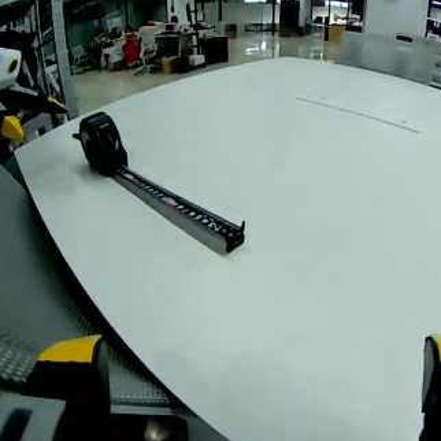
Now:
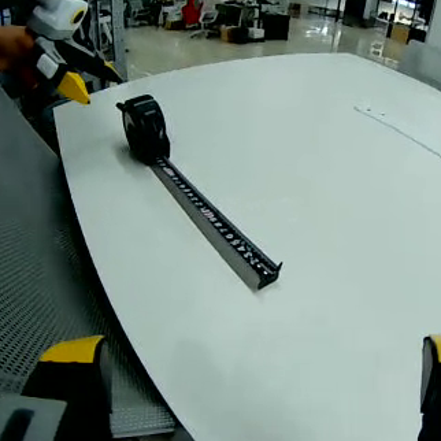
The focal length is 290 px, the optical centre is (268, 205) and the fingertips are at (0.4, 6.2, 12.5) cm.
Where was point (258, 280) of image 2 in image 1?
[225, 244]
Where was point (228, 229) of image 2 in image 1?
[189, 208]
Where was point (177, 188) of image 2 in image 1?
[138, 188]
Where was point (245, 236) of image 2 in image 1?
[207, 210]
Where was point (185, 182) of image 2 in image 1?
[145, 181]
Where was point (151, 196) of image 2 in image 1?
[116, 201]
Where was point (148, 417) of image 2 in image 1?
[148, 400]
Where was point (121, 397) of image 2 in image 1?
[120, 389]
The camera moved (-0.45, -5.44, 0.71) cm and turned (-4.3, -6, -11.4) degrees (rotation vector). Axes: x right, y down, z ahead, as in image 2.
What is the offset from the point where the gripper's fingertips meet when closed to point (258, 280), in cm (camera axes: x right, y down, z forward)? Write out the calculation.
In image 1: (225, 244)
Lens distortion: small
Without the rotation = (225, 244) rotated by (4.3, 6, 11.4) degrees = (251, 216)
Shift in y = 216 − 280 = -64 px
Pixels from centre = 216 − 205 = 11 px
Depth = (focal length × move down − pixels from centre × move ahead) / shift = (290 × (-5.44) − 11 × 0.71) / (-64) = (-1577.6 − 7.81) / (-64) = -1585.41 / (-64) = 24.8 cm
Right of the camera ≈ -0.9 cm
Down from the camera ≈ 6.6 cm
From the fingertips = (right, down, depth) − fingertips = (-0.9, 6.6, 24.8) − (0.4, 6.2, 12.5) = (-1.3, 0.4, 12.3) cm
Is that point where the fingertips would close? no
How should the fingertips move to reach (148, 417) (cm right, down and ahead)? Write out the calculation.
In image 1: (148, 400)
Lens distortion: too large to triangulate
Estimated depth ≈ 15.3 cm
Right of the camera ≈ -8.6 cm
Down from the camera ≈ 15.2 cm
From the fingertips = (right, down, depth) − fingertips = (-8.6, 15.2, 15.3) − (0.4, 6.2, 12.5) = (-9.0, 9.0, 2.8) cm
Is that point where the fingertips would close? no
